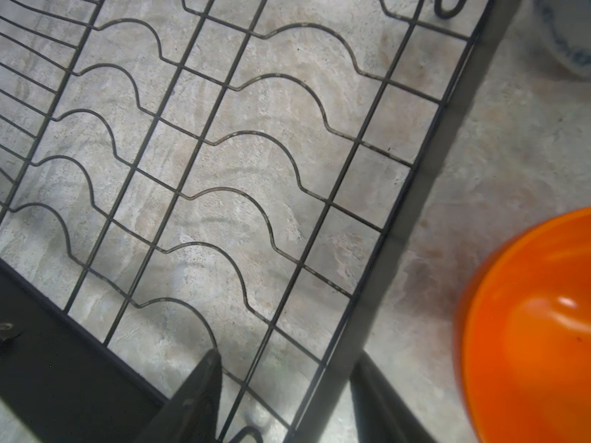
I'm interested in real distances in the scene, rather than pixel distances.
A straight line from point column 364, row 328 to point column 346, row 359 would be 2.0 centimetres long.
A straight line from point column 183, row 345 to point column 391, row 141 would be 19.0 centimetres long.
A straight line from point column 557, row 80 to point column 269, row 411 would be 25.2 centimetres long.
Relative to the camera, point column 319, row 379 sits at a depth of 15.3 centimetres.
